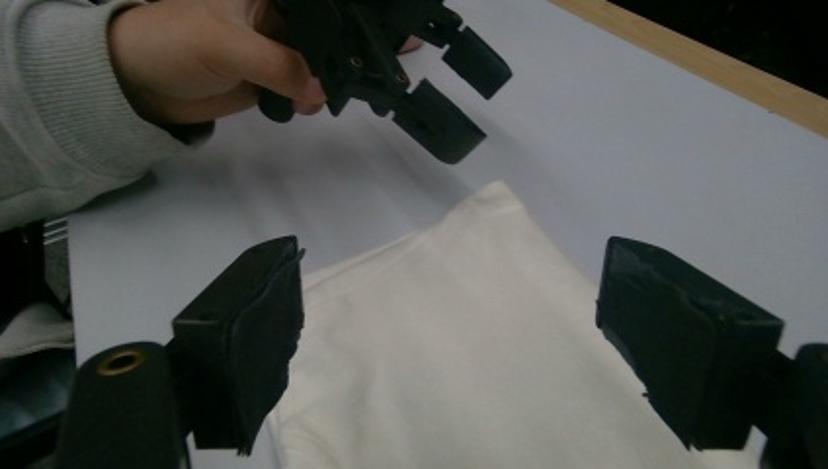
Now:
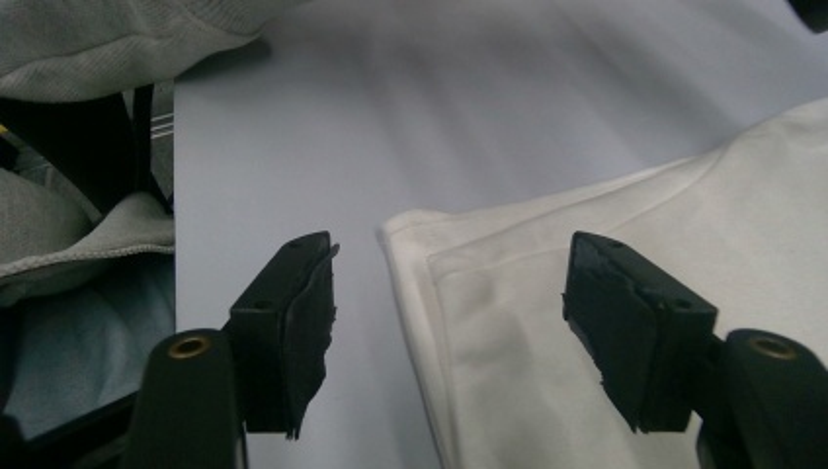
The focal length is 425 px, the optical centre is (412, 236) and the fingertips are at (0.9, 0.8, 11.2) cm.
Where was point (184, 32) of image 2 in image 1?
[86, 183]
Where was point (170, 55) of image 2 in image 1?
[73, 198]
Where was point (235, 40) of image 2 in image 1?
[124, 181]
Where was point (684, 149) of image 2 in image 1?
[433, 217]
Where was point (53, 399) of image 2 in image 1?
out of view
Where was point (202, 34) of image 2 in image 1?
[100, 182]
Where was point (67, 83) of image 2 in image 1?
out of view
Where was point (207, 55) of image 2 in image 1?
[100, 194]
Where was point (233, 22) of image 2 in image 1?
[123, 171]
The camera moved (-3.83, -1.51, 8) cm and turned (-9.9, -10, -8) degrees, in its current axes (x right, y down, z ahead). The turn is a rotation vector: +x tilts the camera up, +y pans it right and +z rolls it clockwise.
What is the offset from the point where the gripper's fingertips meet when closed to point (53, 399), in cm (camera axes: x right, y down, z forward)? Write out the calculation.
Same point in image 1: out of view, so can't triangulate
Depth by eye ~ 17.1 cm
Right of the camera ~ -14.6 cm
Down from the camera ~ 6.6 cm
From the fingertips = (right, down, depth) - fingertips = (-14.6, 6.6, 17.1) - (0.9, 0.8, 11.2) = (-15.5, 5.8, 5.9) cm
If I closed now, would that point be between the fingertips? no
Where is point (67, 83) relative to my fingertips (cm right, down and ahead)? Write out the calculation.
Same point in image 1: out of view, so can't triangulate
Depth by eye ~ 20.0 cm
Right of the camera ~ -16.4 cm
Down from the camera ~ -7.3 cm
From the fingertips = (right, down, depth) - fingertips = (-16.4, -7.3, 20.0) - (0.9, 0.8, 11.2) = (-17.3, -8.1, 8.8) cm
If I closed now, would that point be between the fingertips? no
